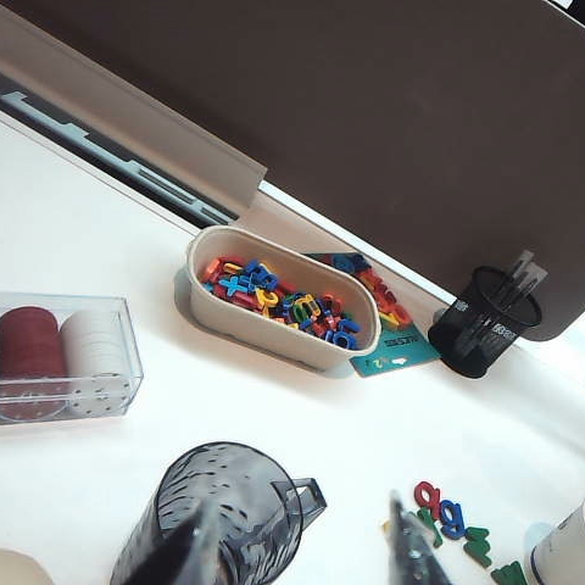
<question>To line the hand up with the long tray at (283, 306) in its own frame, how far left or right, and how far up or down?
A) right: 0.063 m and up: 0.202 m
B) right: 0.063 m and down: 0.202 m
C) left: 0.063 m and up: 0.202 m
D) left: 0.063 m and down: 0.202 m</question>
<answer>D</answer>
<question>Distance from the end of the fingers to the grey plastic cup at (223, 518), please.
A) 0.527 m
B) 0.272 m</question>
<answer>B</answer>
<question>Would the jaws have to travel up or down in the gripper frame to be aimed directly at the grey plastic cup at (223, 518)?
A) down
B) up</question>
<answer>A</answer>
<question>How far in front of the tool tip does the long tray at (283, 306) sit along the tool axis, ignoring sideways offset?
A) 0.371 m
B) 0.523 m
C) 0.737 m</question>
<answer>A</answer>
